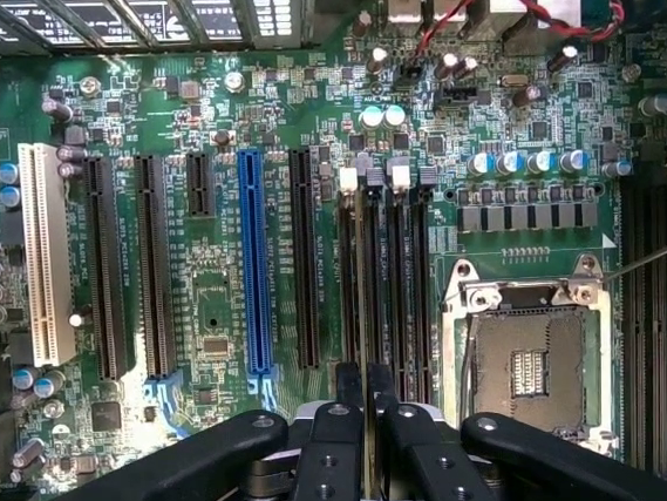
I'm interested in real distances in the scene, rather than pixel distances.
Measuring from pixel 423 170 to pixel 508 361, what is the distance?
9.3cm

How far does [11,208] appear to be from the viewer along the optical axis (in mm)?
184

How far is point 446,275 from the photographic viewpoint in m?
0.200

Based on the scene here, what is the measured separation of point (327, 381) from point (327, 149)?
99 millimetres

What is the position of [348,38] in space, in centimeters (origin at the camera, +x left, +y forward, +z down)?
(-0.6, 19.2, -8.9)

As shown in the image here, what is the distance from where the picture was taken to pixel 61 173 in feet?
0.581

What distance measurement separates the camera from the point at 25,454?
18.4cm

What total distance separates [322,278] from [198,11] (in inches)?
4.37

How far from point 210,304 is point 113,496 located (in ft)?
0.401

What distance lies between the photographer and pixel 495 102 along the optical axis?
0.650ft

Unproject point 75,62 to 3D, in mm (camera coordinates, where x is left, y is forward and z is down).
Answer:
(106, 185, -77)

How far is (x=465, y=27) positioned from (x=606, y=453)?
194 mm

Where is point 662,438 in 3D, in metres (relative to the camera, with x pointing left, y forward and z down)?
(-0.149, 0.209, 0.085)

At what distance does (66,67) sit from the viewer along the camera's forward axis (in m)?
0.185

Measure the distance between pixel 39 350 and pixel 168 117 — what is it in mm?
105

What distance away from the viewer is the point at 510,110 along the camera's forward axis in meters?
0.199

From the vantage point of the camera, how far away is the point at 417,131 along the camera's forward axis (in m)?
0.196

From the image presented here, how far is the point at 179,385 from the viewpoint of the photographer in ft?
0.638
